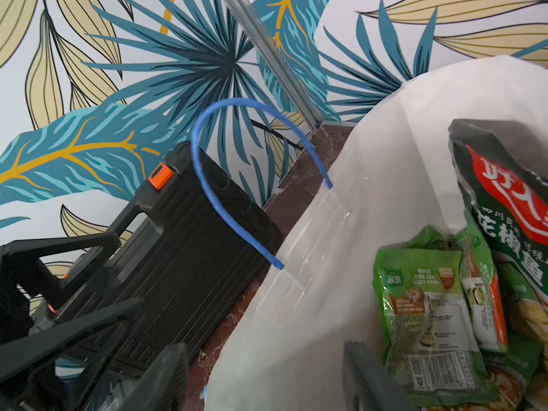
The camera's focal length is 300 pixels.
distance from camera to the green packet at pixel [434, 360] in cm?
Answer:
31.6 cm
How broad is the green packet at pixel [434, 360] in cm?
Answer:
9.0 cm
